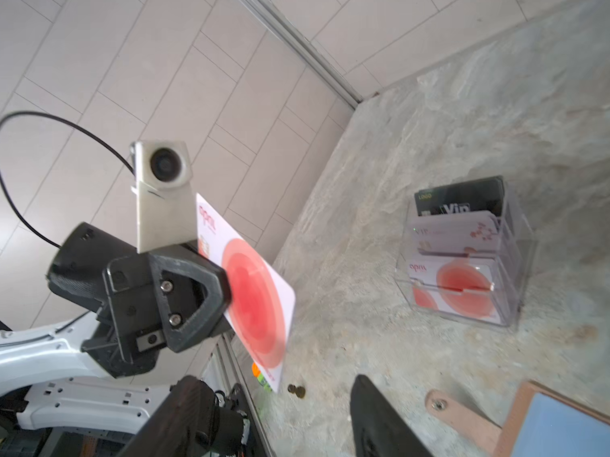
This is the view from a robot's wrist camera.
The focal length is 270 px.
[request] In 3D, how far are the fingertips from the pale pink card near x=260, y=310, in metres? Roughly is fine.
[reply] About 0.03 metres.
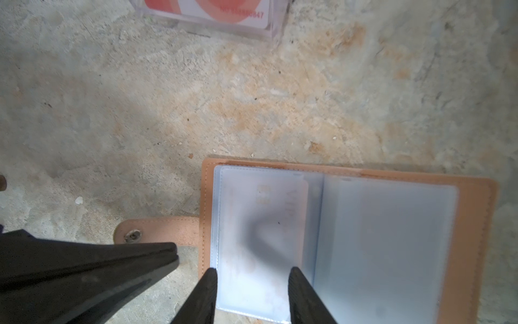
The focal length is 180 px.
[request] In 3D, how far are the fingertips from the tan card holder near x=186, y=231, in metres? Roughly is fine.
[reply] About 0.07 metres.
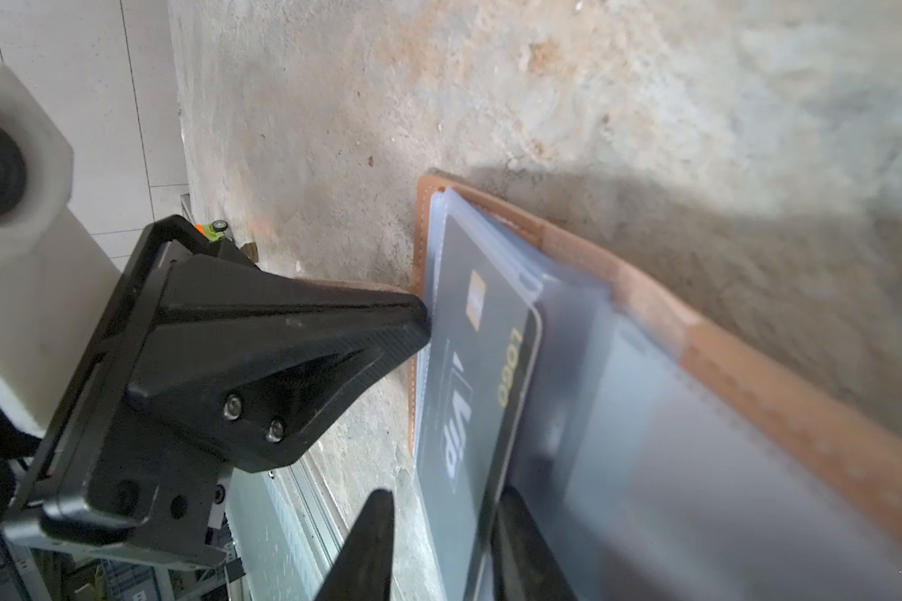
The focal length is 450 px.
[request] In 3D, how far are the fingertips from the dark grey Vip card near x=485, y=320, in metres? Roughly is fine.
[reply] About 0.04 metres.
